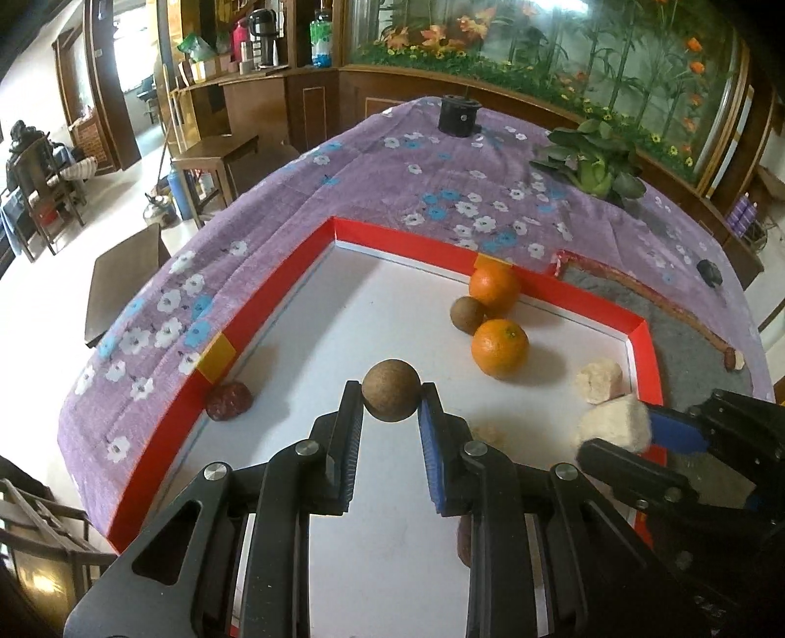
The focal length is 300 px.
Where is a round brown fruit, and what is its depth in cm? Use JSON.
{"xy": [391, 395], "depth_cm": 10.5}
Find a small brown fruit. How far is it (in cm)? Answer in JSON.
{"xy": [467, 314], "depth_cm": 17.4}
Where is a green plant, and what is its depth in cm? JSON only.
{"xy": [591, 167], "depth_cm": 31.3}
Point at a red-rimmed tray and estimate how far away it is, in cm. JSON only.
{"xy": [274, 302], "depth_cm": 18.4}
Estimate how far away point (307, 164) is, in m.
0.301
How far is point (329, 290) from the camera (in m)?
0.203
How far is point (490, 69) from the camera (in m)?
0.871
